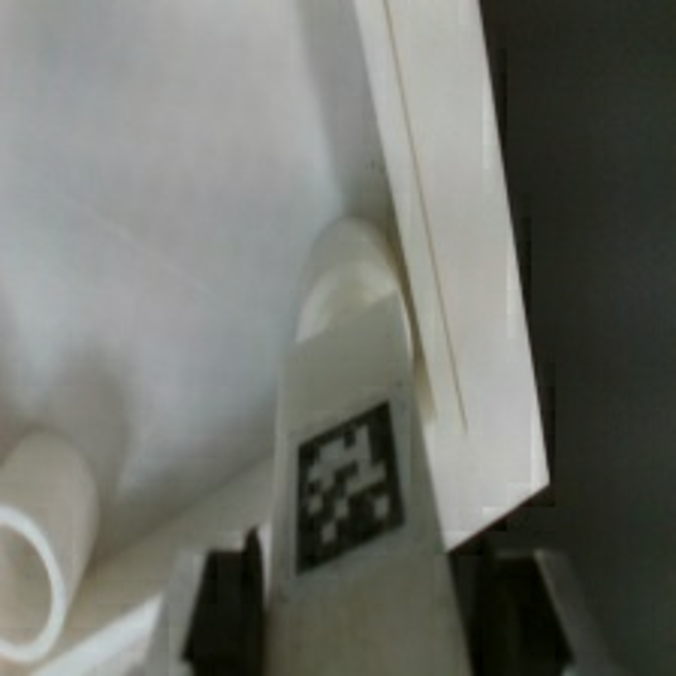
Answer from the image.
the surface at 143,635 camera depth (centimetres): 15.7
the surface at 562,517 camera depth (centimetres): 18.5
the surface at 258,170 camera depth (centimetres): 15.3
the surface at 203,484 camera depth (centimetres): 17.6
